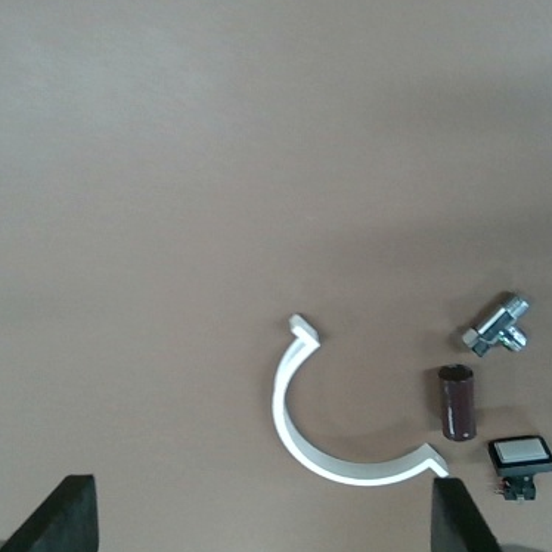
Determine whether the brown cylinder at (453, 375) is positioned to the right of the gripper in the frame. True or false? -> True
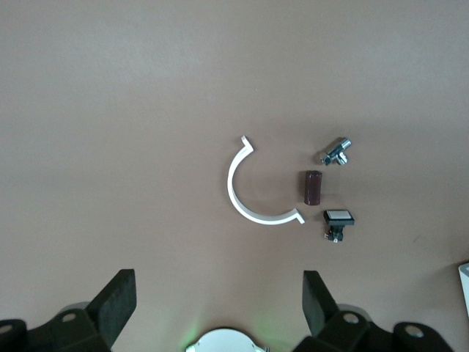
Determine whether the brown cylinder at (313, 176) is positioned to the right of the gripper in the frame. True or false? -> True
